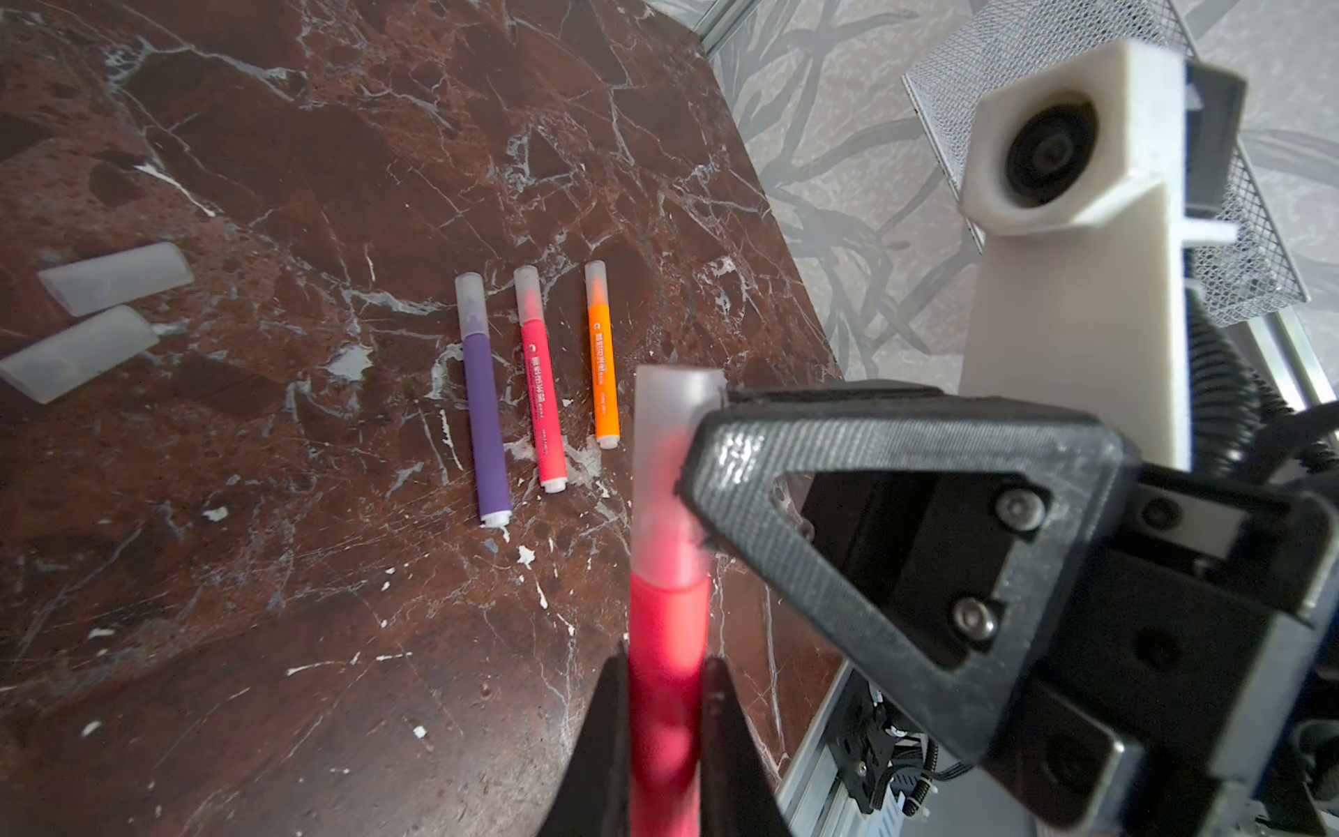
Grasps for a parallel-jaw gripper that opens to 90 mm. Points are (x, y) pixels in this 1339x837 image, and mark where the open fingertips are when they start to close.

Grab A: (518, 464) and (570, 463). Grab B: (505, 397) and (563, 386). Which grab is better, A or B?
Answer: B

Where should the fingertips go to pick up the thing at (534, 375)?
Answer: [[508, 375], [558, 380]]

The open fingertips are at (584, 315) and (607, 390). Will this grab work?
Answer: No

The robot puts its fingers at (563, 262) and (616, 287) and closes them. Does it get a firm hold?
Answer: No

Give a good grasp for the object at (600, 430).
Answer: [[562, 340], [625, 364]]

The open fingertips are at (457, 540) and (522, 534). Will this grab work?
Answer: No

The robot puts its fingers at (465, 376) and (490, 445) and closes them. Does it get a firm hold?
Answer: No

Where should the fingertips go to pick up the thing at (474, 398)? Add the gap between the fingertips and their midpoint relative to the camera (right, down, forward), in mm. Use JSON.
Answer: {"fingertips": [[444, 397], [506, 400]], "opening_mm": 34, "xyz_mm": [-106, -9, 260]}

